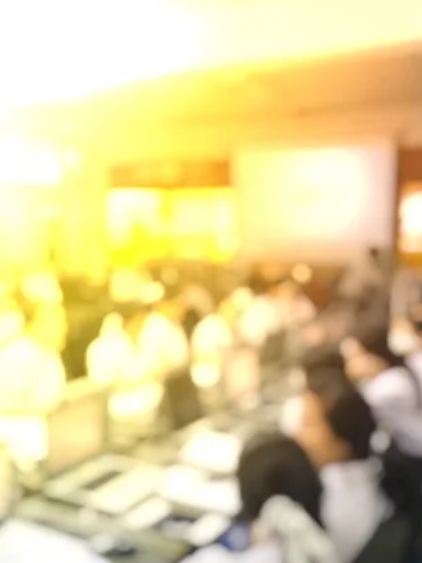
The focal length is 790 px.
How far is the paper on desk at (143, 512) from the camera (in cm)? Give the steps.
Edge pixels: (127, 527), (167, 500)
Physical span ≈ 13.0 cm
Apparent span = √((167 − 127)² + (527 − 500)²) = 48 px
Depth = focal length × physical span / apparent span = 790 × 13.0 / 48 = 214.0 cm
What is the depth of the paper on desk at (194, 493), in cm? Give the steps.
Edge pixels: (159, 481), (240, 503)
Physical span ≈ 24.8 cm
Apparent span = √((240 − 159)² + (503 − 481)²) = 84 px
Depth = focal length × physical span / apparent span = 790 × 24.8 / 84 = 233.2 cm
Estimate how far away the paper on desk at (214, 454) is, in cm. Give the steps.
Edge pixels: (182, 445), (239, 458)
Physical span ≈ 19.8 cm
Apparent span = √((239 − 182)² + (458 − 445)²) = 58 px
Depth = focal length × physical span / apparent span = 790 × 19.8 / 58 = 269.7 cm
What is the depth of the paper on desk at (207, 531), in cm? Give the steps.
Edge pixels: (190, 543), (223, 515)
Physical span ≈ 11.2 cm
Apparent span = √((223 − 190)² + (543 − 515)²) = 43 px
Depth = focal length × physical span / apparent span = 790 × 11.2 / 43 = 205.8 cm
